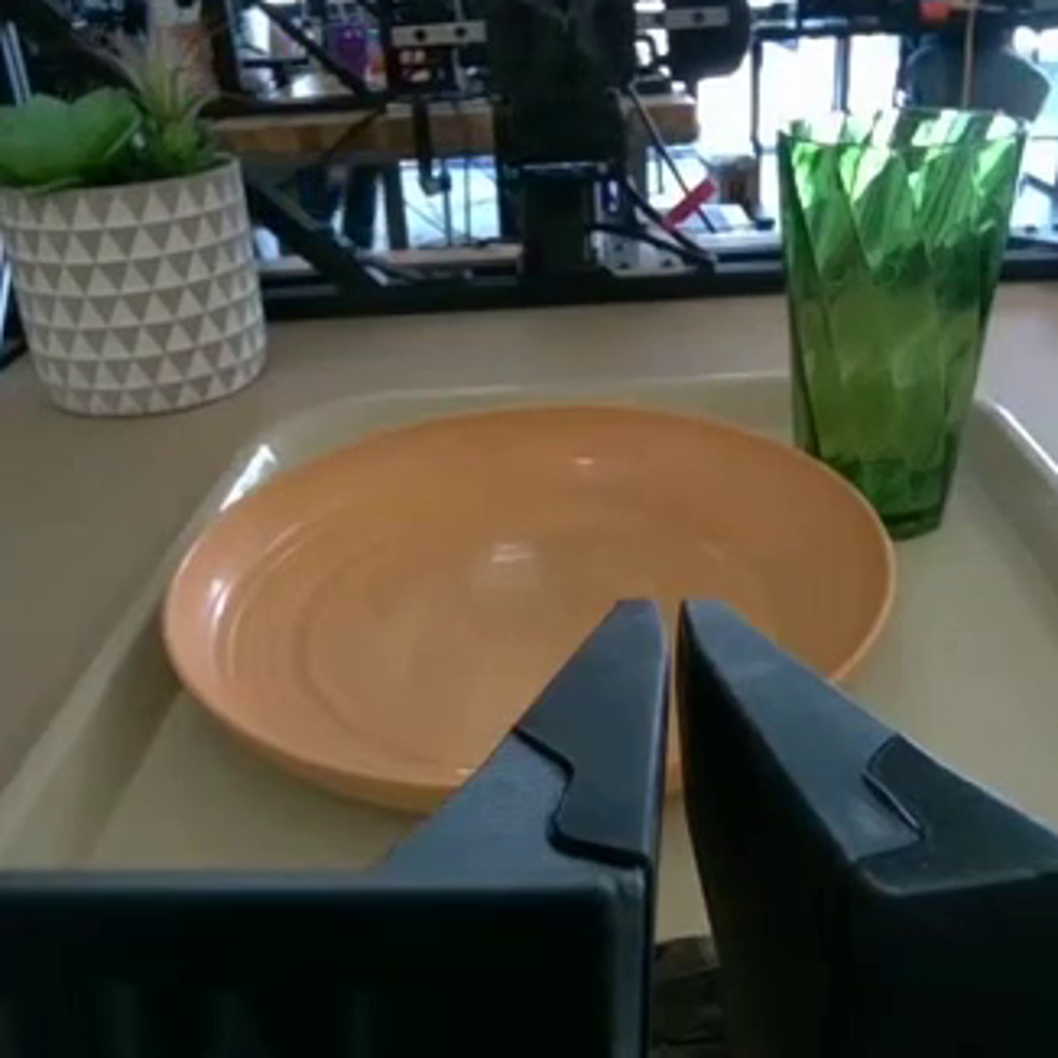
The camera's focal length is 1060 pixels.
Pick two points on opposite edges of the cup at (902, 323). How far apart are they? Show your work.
Physical size ≈ 16.7 cm
Opposite edges: (902, 111), (902, 537)
Size in pixels = 537 − 111 = 426 px
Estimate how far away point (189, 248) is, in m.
0.574
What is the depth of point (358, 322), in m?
0.734
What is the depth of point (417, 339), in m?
0.701
